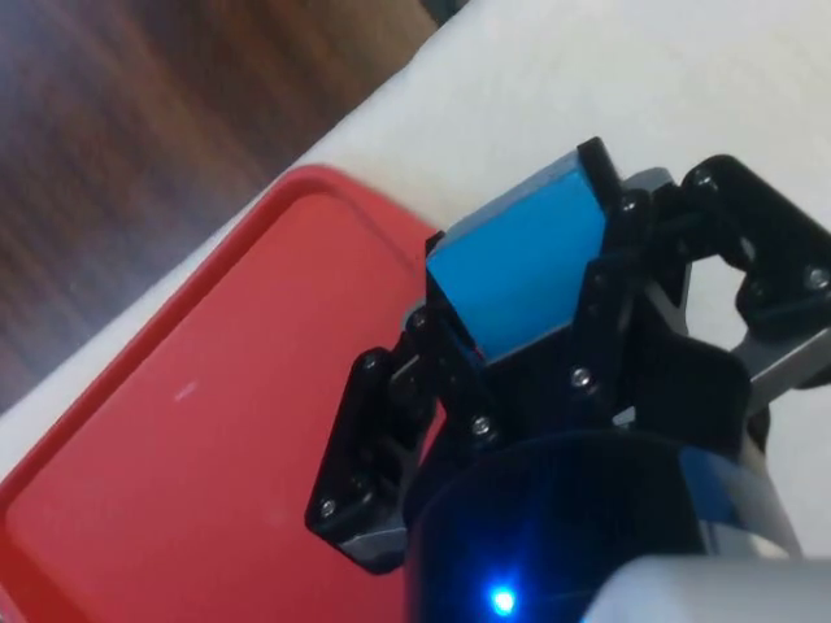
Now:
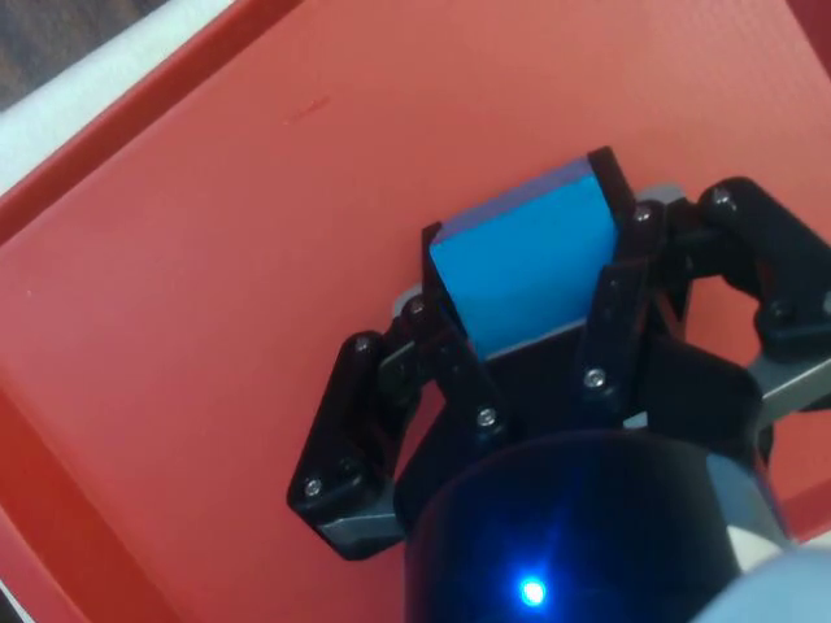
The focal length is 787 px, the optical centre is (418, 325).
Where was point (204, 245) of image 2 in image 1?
[127, 476]
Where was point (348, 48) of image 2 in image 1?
[185, 355]
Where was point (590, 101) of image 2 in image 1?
[331, 371]
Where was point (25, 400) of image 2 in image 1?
[41, 580]
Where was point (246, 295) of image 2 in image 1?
[157, 504]
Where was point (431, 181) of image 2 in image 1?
[251, 425]
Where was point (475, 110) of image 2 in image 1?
[266, 382]
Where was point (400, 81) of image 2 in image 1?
[219, 370]
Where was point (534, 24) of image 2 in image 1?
[287, 331]
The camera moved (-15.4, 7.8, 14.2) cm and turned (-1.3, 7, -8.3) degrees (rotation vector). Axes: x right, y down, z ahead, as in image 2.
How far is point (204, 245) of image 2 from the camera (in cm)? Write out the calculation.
In image 1: (127, 476)
Lens distortion: small
Without the rotation = (127, 476) rotated by (1.3, -7, 8.3) degrees = (-5, 413)
Parallax in x = -5 - 204 = -209 px
Pixels from centre = -5 - 418 = -423 px
Depth = (focal length * move right - pixels from centre * move ahead) / parallax = (787 * (-15.4) - (-423) * 14.2) / (-209) = (-12119.8 - (-6006.6)) / (-209) = -6113.2 / (-209) = 29.2 cm
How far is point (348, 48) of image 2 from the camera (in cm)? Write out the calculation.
In image 1: (185, 355)
Lens distortion: small
Without the rotation = (185, 355) rotated by (1.3, -7, 8.3) degrees = (76, 295)
Parallax in x = 76 - 348 = -272 px
Pixels from centre = 76 - 418 = -342 px
Depth = (focal length * move right - pixels from centre * move ahead) / parallax = (787 * (-15.4) - (-342) * 14.2) / (-272) = (-12119.8 - (-4856.4)) / (-272) = -7263.4 / (-272) = 26.7 cm
